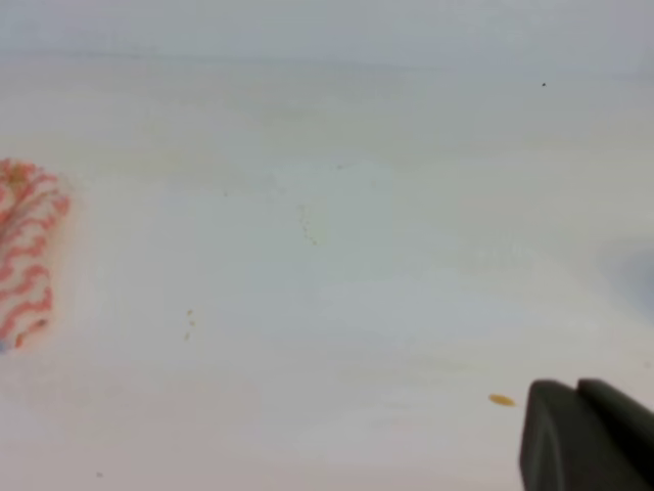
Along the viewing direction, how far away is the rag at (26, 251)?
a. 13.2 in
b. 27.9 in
a. 13.2 in

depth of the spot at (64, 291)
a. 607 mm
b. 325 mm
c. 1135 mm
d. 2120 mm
b. 325 mm

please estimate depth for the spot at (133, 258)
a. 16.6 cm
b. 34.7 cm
b. 34.7 cm

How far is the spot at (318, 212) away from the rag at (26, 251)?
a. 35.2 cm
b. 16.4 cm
b. 16.4 cm

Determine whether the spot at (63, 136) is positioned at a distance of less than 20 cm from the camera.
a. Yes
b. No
b. No

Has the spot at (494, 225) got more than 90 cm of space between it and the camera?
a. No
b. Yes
a. No

